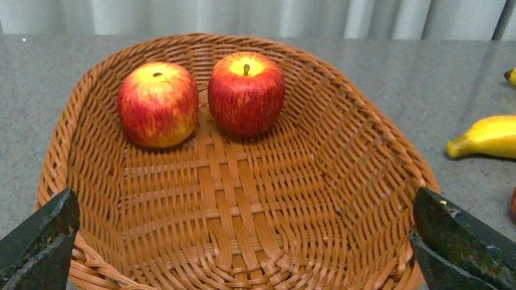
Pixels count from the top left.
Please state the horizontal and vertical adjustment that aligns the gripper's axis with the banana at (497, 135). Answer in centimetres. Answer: 25.8 centimetres to the right, then 13.1 centimetres down
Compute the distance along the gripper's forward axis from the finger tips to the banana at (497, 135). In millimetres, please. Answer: 222 millimetres
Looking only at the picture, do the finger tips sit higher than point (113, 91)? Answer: no
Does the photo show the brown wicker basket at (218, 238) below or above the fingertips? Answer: below
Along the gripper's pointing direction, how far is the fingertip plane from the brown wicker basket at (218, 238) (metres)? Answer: 0.110 metres
